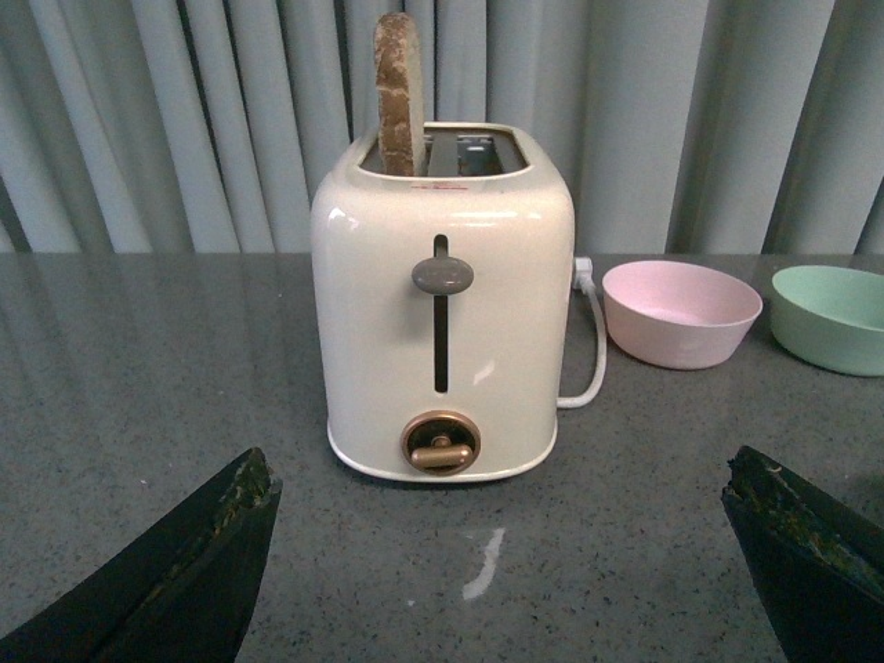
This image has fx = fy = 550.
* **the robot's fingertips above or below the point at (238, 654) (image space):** above
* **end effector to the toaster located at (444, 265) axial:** 12 centimetres
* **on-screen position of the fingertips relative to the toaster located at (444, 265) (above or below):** below
